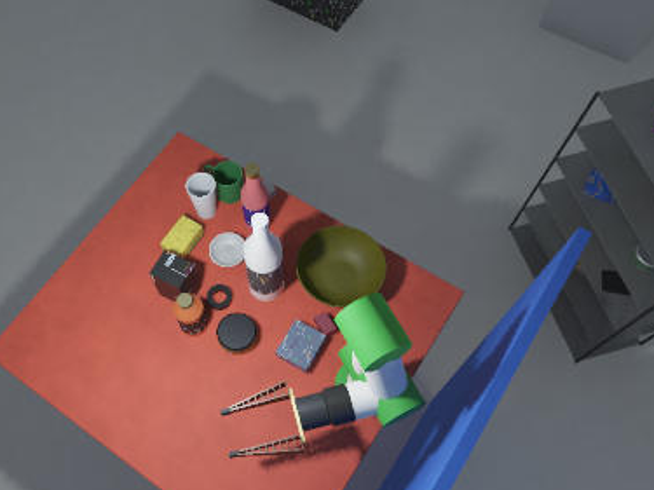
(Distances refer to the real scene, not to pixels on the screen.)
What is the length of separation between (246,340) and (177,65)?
1.806 m

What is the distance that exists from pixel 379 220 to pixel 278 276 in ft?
3.919

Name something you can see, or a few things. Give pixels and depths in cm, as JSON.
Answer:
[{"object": "can", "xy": [238, 333], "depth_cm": 132.5}, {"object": "bottle", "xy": [264, 260], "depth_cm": 122.3}]

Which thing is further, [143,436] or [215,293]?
[215,293]

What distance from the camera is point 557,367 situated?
7.348 ft

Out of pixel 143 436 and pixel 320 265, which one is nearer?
pixel 143 436

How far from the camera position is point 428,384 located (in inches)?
86.17

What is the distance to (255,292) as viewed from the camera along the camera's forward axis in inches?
53.78

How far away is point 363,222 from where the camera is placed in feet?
8.044

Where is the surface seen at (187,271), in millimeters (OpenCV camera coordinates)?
(-286, 54, 1293)

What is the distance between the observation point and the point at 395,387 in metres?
1.042

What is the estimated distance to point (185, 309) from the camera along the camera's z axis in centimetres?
125.3

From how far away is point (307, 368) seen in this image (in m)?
1.320

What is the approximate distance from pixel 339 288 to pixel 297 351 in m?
0.178

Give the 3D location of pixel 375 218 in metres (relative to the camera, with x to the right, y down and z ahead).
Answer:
(0.178, -0.096, 2.461)

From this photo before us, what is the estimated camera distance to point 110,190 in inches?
97.10

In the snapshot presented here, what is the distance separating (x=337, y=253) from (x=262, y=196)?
22.7 centimetres
